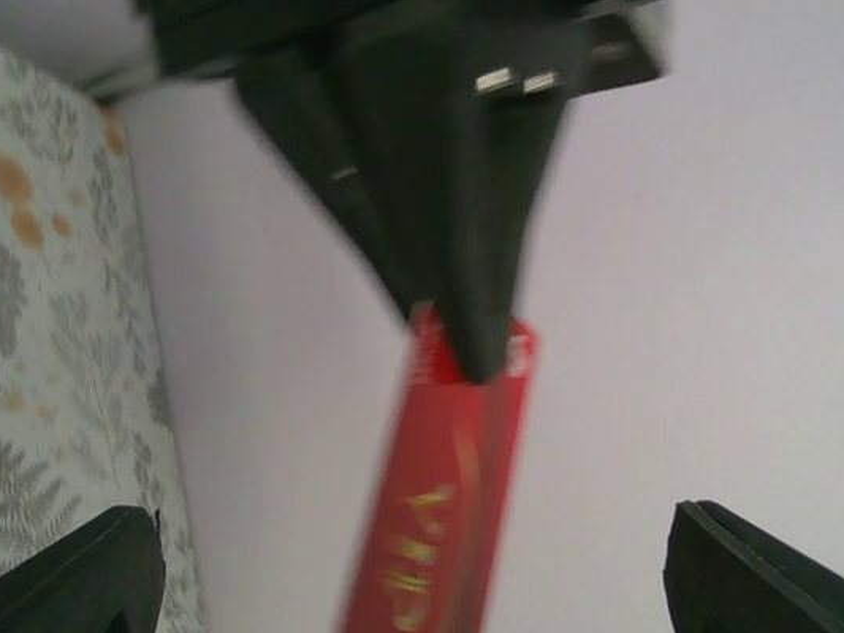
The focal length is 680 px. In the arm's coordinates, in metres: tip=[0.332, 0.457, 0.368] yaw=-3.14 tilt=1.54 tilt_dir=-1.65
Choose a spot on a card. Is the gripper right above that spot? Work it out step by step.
Card: pixel (450, 513)
Spot straight below the gripper: left of the picture
Offset right in the picture ≈ 0.025 m
Offset up in the picture ≈ 0.027 m
Picture right, in the arm's axes = (cos(yaw), sin(yaw)) = (cos(-3.14), sin(-3.14)) = (-1.000, -0.002)
Picture up, in the arm's axes = (-sin(yaw), cos(yaw)) = (0.002, -1.000)
Move = offset right × picture right + offset up × picture up = 0.025 × (-1.000, -0.002) + 0.027 × (0.002, -1.000) = (-0.025, -0.027) m
Target = tip + move = (0.332, 0.457) + (-0.025, -0.027) = (0.307, 0.430) m
Distance to move = √((-0.025)² + (-0.027)²) = 0.037 m
Lined up (within 0.02 m)? 0.037 ≥ 0.02, so no
